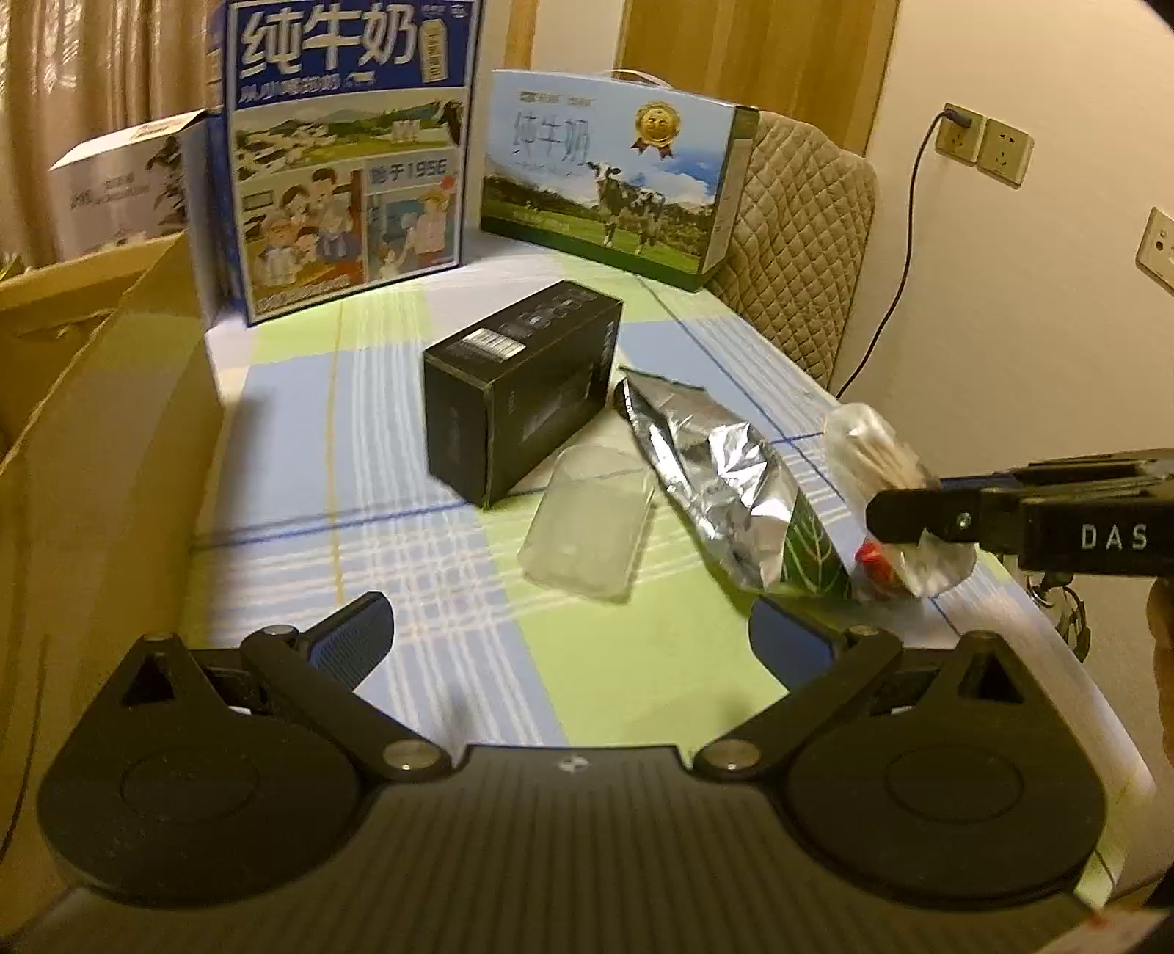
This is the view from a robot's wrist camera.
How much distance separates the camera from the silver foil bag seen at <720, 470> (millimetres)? 284 mm
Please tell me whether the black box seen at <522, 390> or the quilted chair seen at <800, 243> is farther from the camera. The quilted chair
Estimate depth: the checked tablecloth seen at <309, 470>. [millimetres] 289 mm
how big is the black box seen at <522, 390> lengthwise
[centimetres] 13.9 cm
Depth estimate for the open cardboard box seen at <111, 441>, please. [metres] 0.154 m
